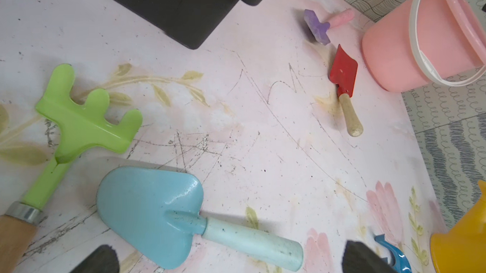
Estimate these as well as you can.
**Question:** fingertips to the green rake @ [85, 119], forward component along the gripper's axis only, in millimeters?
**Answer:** 109

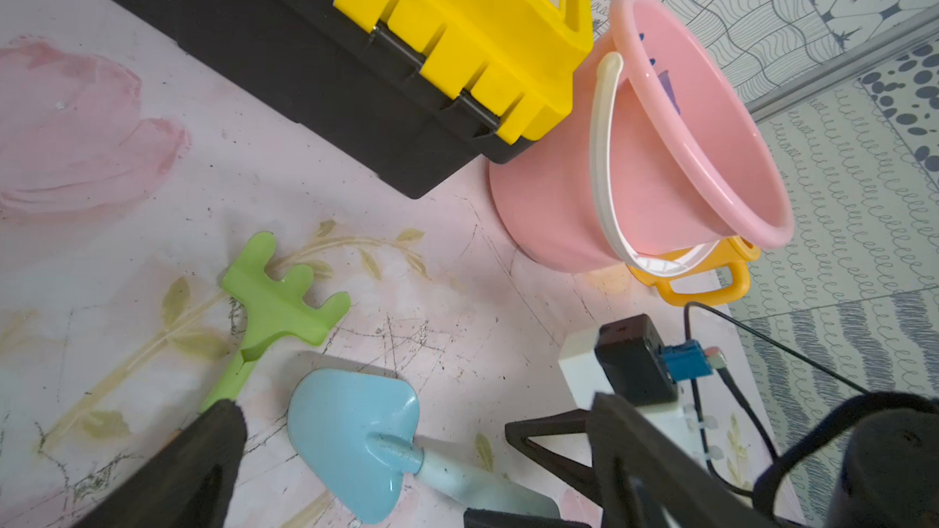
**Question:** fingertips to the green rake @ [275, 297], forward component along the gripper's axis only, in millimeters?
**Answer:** 116

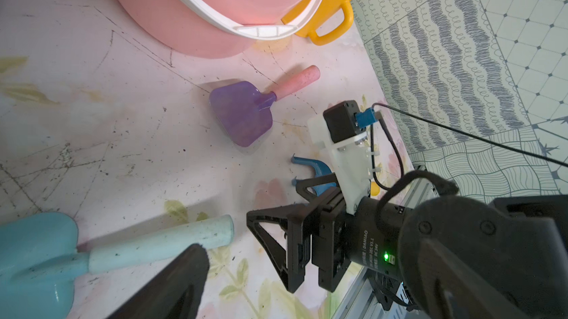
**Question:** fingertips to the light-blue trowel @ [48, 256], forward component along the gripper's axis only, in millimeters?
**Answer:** 39

